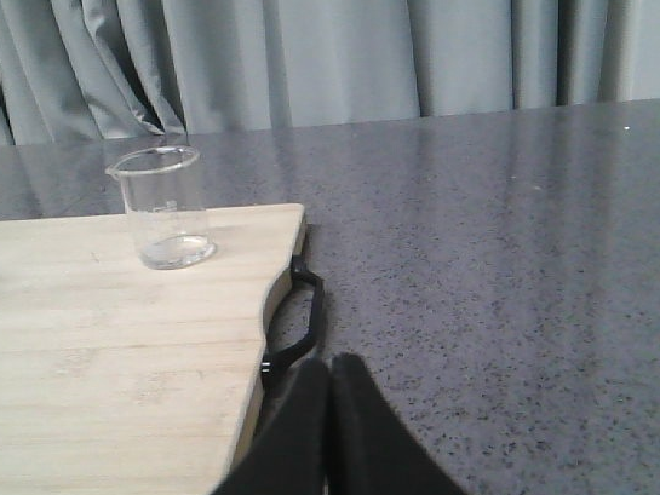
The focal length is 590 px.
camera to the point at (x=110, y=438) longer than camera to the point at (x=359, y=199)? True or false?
false
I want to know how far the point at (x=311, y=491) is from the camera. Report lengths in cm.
7.1 cm
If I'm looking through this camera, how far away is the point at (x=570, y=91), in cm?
70.6 cm
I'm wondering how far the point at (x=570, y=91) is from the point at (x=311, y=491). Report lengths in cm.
73.1 cm
